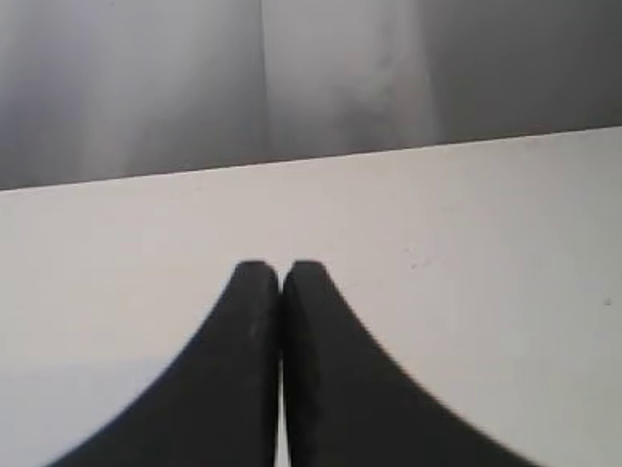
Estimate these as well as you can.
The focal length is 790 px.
**I need the actual distance from point 56,88 to the paper @ 31,435, not the on-screen one. Give it in cm.**
Approximately 42.7 centimeters.

**Which has the larger distance to the camera, point 56,88 or the paper @ 31,435?**
Point 56,88 is further.

**Range to point 554,461, in cm?**
It's roughly 42.2 centimeters from the lens.

**How far away does point 8,451 sit from the point where this was shot, in cm?**
Approximately 46.4 centimeters.

**What's the distance from my viewpoint to point 458,256, in cm?**
Somewhere near 57.1 centimeters.

